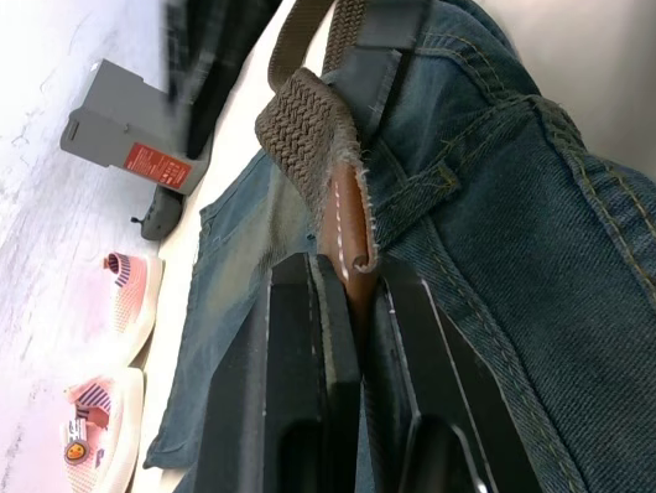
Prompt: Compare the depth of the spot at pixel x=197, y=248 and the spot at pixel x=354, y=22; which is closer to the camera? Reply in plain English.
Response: The spot at pixel x=197, y=248 and the spot at pixel x=354, y=22 differ in depth, and the closer of them is the spot at pixel x=354, y=22.

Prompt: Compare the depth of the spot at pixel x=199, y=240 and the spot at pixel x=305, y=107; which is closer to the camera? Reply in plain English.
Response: The spot at pixel x=199, y=240 and the spot at pixel x=305, y=107 differ in depth, and the closer of them is the spot at pixel x=305, y=107.

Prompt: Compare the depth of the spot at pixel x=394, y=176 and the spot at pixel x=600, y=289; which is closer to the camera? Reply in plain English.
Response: The spot at pixel x=394, y=176 and the spot at pixel x=600, y=289 differ in depth, and the closer of them is the spot at pixel x=600, y=289.

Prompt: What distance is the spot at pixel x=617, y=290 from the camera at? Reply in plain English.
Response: The distance between the lens and the spot at pixel x=617, y=290 is 0.144 meters.

